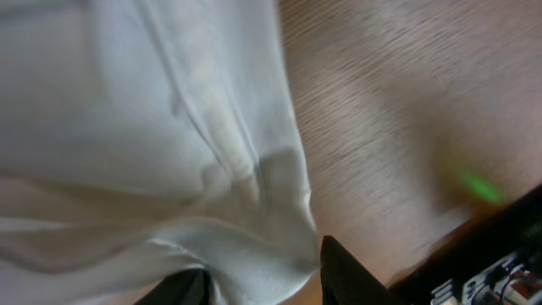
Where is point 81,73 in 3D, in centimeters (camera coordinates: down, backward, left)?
(-2.5, -8.4, 5.9)

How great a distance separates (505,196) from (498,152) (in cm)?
8.4

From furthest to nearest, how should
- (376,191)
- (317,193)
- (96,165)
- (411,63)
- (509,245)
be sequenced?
1. (509,245)
2. (376,191)
3. (317,193)
4. (411,63)
5. (96,165)

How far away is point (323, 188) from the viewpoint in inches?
6.11

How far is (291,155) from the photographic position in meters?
0.133

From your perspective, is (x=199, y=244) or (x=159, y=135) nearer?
(x=159, y=135)

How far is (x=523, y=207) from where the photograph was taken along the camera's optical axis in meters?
0.285

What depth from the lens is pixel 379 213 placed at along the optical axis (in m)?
0.192

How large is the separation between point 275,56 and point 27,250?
125 millimetres

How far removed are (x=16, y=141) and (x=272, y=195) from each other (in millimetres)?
102

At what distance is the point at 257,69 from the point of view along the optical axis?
104 millimetres

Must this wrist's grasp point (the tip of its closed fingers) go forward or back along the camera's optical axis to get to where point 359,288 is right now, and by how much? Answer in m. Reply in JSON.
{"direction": "back", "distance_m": 0.035}

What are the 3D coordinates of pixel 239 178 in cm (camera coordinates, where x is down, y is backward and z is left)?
(1.2, -12.9, 1.5)

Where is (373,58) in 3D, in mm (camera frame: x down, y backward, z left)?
(-41, -120, -45)

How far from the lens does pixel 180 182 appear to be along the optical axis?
0.120 m

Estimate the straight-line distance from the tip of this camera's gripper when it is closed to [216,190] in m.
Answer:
0.044

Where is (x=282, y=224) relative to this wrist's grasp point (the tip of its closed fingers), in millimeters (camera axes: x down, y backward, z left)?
(6, -60, -7)

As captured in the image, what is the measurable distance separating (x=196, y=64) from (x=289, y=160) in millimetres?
62

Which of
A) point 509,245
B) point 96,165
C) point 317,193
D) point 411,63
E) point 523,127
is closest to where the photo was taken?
point 96,165

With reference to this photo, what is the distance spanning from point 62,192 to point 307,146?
104 millimetres

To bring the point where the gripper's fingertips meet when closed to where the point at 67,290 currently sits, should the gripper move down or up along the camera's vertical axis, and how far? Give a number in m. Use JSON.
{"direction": "down", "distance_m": 0.030}

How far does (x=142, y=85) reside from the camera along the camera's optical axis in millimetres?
94

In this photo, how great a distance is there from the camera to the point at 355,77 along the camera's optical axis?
0.401 feet

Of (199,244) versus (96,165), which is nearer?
(96,165)

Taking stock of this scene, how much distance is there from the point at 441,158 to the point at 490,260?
0.163 meters

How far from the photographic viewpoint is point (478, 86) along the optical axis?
0.156 metres

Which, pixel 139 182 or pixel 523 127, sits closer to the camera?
pixel 139 182
